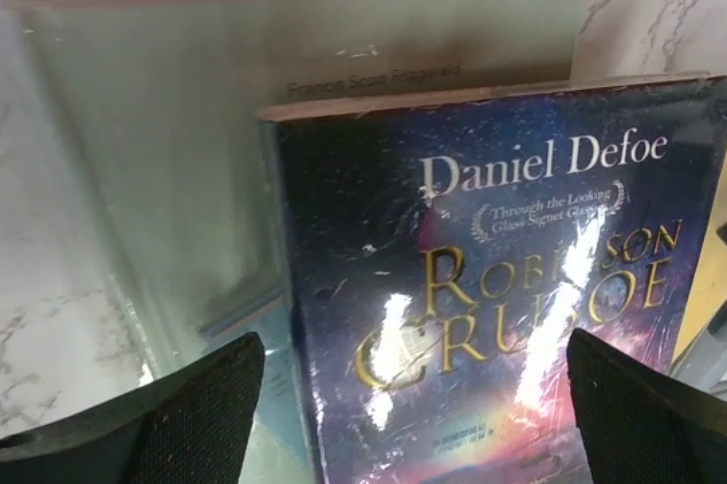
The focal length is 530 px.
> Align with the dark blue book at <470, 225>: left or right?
right
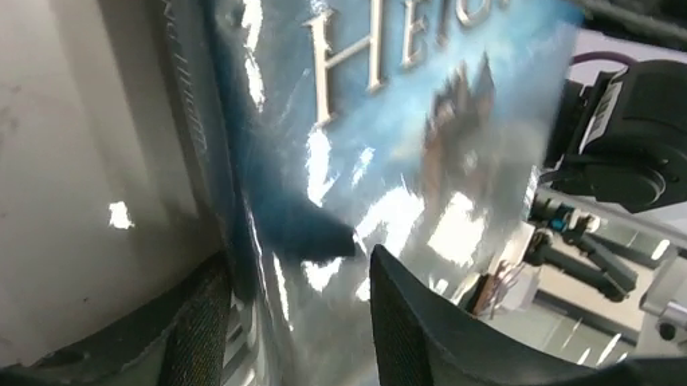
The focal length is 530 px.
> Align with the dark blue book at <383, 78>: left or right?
right
